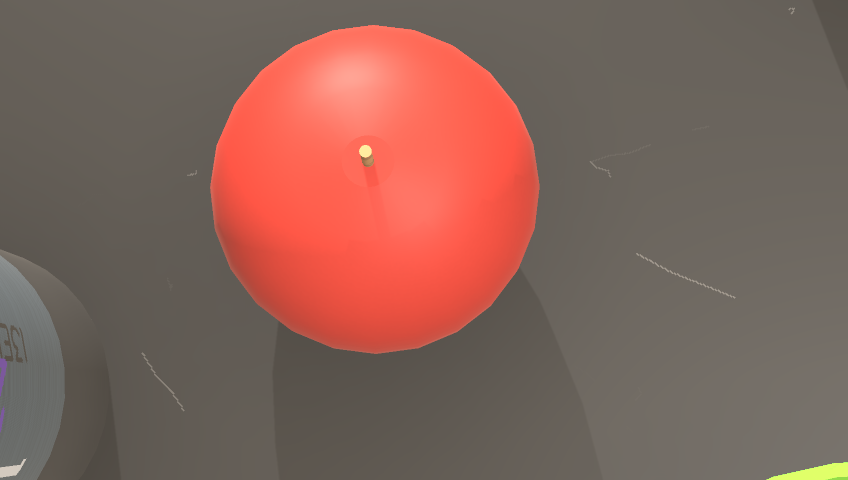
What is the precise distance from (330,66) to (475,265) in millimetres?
53

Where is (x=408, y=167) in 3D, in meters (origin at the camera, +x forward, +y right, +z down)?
(0.264, -0.003, -0.015)

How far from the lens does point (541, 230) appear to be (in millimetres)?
332

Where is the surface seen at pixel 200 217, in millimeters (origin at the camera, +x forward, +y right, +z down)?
(333, -59, -6)

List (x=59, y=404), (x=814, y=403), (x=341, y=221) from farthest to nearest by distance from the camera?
(x=814, y=403)
(x=59, y=404)
(x=341, y=221)

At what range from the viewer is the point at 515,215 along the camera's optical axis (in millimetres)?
278

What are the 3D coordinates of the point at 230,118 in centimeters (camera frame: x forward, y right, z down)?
(28.6, -4.4, -2.7)

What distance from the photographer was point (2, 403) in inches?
9.70

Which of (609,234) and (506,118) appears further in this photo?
(609,234)

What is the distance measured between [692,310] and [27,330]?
0.543 ft

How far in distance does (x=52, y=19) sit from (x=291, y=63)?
0.10 metres

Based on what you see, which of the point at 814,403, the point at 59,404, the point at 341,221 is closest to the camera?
the point at 341,221

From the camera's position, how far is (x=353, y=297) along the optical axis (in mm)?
269

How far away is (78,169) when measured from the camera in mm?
335

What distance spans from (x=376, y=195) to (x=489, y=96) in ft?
0.12

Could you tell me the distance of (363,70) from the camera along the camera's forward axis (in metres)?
0.27

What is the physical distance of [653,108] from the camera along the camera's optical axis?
13.24 inches

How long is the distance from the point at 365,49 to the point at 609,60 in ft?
0.29

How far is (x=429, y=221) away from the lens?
10.41 inches

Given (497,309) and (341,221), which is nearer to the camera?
(341,221)

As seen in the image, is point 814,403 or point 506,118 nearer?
point 506,118

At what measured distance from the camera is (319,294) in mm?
271

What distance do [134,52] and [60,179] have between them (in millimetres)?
39
